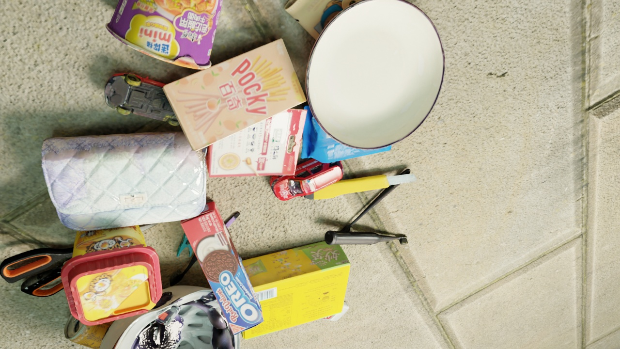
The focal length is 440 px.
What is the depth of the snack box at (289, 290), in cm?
84.9
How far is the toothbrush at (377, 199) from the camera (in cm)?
81.4
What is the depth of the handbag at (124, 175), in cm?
58.8
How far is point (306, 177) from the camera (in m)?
0.680
